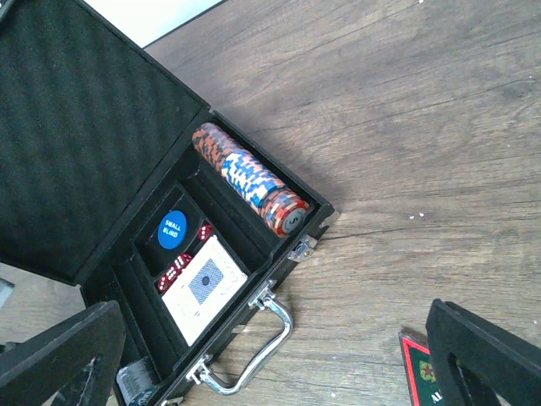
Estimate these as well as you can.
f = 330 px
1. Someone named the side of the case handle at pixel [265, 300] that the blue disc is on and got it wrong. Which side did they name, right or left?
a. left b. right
b
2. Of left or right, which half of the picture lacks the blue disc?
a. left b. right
b
